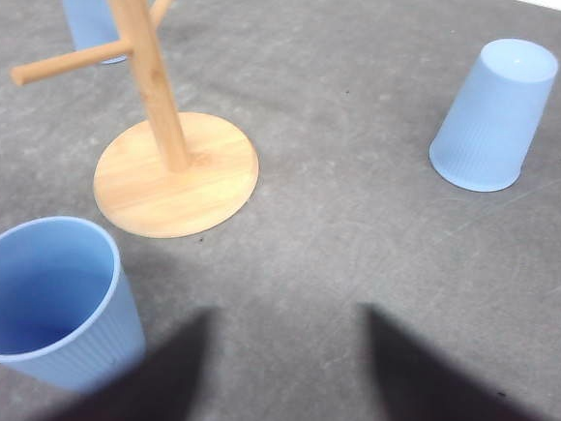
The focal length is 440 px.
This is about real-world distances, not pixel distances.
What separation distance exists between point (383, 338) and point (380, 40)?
1.688 feet

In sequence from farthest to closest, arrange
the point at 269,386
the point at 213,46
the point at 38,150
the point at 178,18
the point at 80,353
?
the point at 178,18, the point at 213,46, the point at 38,150, the point at 269,386, the point at 80,353

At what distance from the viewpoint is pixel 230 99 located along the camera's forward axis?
481 mm

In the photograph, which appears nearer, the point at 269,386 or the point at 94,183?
the point at 269,386

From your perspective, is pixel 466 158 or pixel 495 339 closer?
pixel 495 339

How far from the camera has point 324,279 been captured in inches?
13.52

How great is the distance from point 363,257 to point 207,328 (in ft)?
0.855

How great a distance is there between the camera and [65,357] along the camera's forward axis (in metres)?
0.216

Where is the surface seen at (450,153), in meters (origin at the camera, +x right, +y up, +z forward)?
(0.152, 0.051, 0.391)

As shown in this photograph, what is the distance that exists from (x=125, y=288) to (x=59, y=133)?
280 mm

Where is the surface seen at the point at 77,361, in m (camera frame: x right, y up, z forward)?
(-0.104, -0.077, 0.226)

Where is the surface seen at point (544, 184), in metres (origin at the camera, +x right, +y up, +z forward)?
(0.241, 0.024, 0.398)

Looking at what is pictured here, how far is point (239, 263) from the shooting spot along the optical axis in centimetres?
35.4

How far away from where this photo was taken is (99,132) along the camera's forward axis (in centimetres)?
45.3

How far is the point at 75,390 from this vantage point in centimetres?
26.5

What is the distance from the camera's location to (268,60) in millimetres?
523

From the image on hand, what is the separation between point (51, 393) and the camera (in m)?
0.296

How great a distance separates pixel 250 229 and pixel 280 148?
0.101m

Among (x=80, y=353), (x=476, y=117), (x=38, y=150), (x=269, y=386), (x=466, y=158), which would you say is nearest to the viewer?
(x=80, y=353)

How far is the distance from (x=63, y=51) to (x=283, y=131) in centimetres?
30.6

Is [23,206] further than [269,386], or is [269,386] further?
[23,206]

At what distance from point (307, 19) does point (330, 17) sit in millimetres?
31

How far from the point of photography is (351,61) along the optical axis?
0.520m
